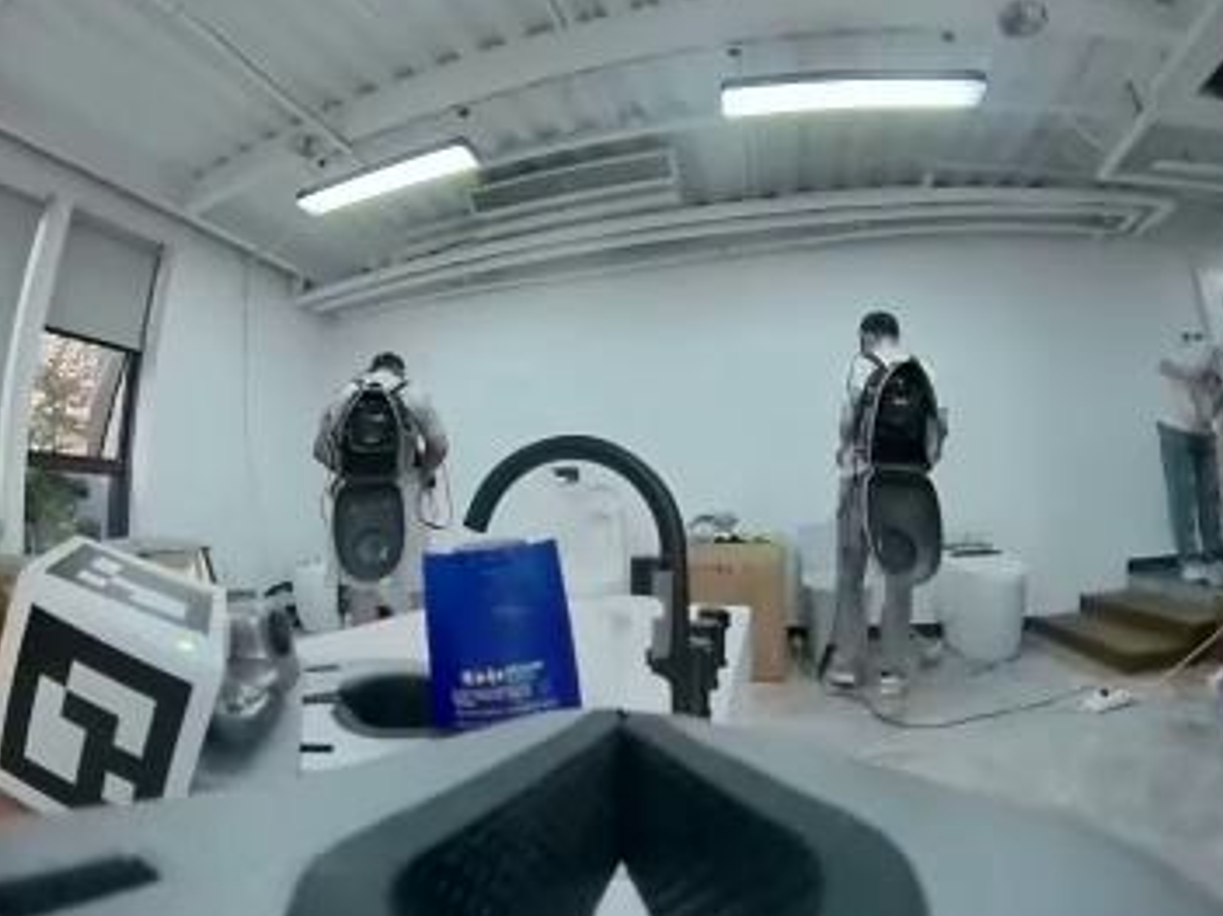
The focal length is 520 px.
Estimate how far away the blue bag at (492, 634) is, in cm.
18.7
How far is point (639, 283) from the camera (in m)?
3.365
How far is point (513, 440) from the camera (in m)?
3.514
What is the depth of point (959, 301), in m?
2.866
